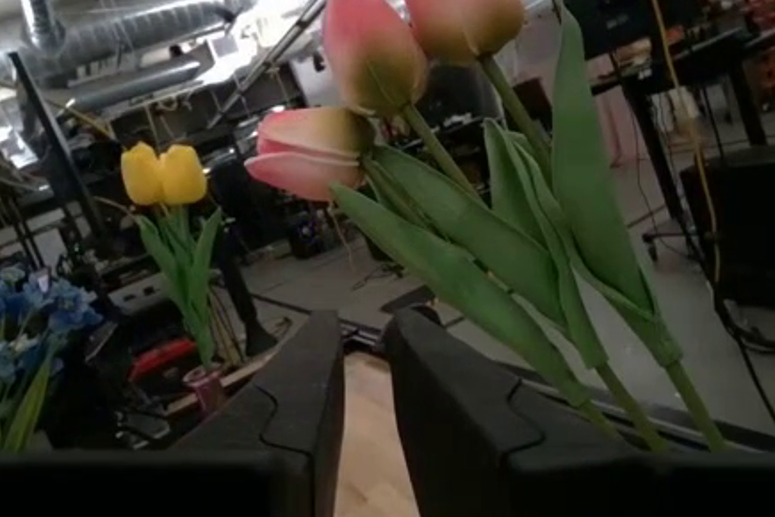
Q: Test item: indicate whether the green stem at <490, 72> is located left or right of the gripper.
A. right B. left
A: A
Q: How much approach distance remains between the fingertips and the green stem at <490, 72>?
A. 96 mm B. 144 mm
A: A
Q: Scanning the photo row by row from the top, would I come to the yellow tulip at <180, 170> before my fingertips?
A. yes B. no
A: A
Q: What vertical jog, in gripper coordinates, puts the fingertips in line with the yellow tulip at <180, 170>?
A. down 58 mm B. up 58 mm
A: A
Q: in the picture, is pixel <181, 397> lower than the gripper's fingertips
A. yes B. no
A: A
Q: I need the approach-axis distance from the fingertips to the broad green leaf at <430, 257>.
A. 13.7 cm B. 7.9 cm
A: B
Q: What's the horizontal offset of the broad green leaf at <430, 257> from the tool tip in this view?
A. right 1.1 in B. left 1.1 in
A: A
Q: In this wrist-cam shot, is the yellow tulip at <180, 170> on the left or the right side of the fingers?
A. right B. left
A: B
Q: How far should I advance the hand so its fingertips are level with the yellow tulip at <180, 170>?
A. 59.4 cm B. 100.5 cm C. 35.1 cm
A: C
